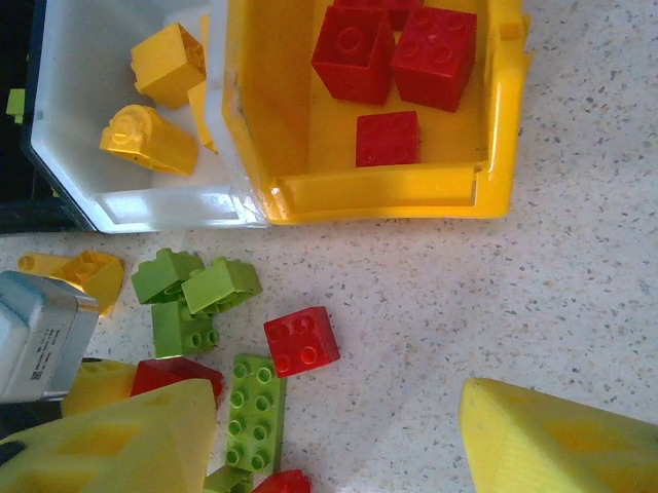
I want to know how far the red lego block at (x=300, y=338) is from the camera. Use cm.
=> 21.5 cm
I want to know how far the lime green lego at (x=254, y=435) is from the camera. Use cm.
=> 22.3 cm
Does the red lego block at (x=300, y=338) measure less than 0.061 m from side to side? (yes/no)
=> yes
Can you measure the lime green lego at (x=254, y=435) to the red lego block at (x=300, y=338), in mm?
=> 63 mm
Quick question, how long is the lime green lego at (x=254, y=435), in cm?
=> 6.1 cm
